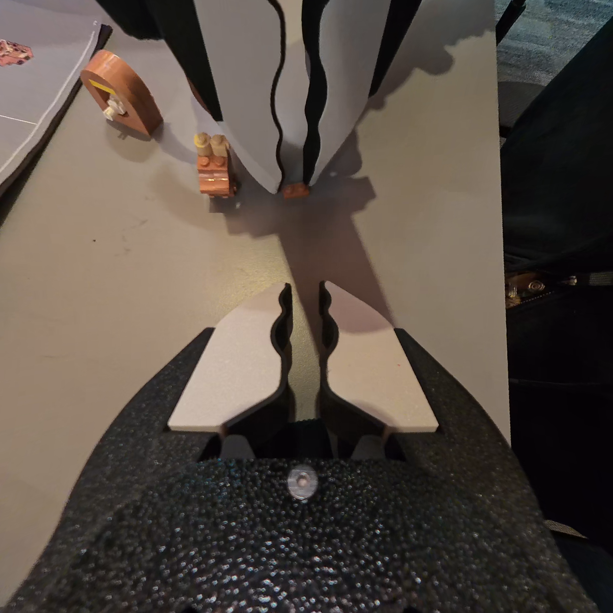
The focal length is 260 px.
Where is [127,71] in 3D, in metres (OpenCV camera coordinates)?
(-0.099, -0.130, 0.142)

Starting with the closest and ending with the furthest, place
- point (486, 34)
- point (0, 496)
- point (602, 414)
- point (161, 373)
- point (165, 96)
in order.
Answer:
point (161, 373) → point (0, 496) → point (602, 414) → point (165, 96) → point (486, 34)

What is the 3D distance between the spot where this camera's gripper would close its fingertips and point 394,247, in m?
0.065

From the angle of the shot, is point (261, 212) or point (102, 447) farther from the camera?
point (261, 212)

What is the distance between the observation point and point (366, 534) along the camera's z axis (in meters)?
0.043

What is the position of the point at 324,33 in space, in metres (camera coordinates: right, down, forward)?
(0.006, -0.098, 0.092)

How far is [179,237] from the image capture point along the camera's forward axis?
15.2 cm

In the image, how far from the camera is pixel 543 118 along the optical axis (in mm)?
206

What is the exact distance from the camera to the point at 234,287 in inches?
5.82

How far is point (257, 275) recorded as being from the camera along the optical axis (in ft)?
0.495

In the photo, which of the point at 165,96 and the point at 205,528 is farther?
the point at 165,96

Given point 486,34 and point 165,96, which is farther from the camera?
point 486,34

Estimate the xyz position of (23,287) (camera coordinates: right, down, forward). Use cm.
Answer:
(-15.2, -1.0, 13.8)

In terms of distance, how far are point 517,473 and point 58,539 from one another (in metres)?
0.088

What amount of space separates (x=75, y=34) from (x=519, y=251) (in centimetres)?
35.5

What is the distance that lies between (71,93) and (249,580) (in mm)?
265

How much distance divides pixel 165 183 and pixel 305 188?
8.7 cm

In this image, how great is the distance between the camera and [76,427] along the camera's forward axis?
0.409ft

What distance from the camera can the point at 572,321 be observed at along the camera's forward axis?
0.491 feet

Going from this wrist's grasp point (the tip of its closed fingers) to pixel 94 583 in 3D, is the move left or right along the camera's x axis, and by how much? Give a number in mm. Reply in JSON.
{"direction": "left", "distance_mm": 30}

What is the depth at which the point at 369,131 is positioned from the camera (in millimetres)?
182

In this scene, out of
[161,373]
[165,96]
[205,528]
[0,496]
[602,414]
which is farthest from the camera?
[165,96]

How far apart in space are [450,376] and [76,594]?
0.286 ft

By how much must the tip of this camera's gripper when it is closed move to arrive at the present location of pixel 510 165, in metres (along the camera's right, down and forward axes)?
(0.181, -0.114, 0.084)

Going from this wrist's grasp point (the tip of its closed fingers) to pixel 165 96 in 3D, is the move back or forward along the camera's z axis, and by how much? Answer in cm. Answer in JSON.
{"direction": "forward", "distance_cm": 3.2}

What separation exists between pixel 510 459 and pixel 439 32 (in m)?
0.309

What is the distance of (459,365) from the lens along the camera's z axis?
0.147 m
